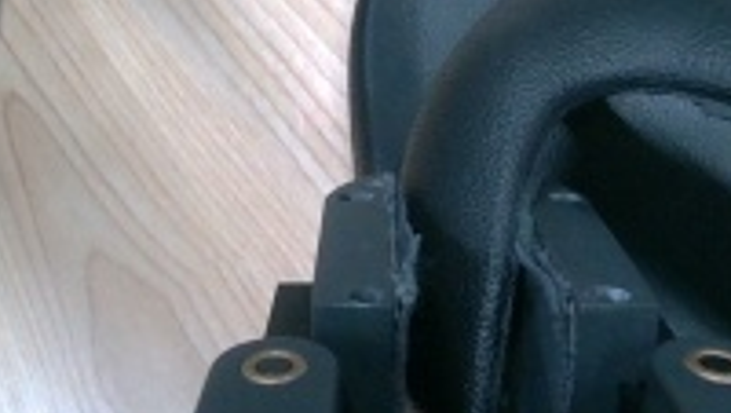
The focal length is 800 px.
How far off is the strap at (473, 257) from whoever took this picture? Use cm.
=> 8.6 cm
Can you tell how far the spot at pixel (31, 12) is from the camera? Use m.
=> 0.224 m
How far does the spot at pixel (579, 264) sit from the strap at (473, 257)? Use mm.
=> 12 mm
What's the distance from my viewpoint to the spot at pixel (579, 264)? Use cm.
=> 8.0 cm
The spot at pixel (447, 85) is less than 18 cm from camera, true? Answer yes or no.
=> yes
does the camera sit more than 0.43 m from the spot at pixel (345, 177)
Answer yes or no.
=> no
